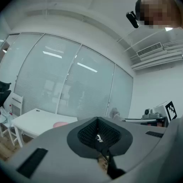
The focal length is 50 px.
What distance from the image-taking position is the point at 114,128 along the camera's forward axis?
6.1cm

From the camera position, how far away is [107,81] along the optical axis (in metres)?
1.307

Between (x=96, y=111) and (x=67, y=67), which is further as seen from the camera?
(x=96, y=111)

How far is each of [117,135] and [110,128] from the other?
0.56 inches

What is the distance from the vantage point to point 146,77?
1.442 m

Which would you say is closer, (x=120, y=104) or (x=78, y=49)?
(x=78, y=49)

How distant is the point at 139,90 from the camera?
61.55 inches

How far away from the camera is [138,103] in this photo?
1.504m

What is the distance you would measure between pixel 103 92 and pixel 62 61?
3.650 feet

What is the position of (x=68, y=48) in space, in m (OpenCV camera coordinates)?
(-0.520, -0.938, 0.971)

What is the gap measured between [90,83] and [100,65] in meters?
0.537

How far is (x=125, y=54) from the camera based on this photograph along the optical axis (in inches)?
65.98

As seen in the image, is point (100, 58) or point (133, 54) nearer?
point (100, 58)

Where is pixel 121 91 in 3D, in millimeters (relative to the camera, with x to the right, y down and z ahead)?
(931, 6, 1493)

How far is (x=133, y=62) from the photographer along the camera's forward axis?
72.23 inches

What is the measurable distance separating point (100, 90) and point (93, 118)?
44.76 inches

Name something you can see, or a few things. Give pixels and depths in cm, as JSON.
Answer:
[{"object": "plate", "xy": [59, 124], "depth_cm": 58.0}]

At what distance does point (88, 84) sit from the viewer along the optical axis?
1133 mm
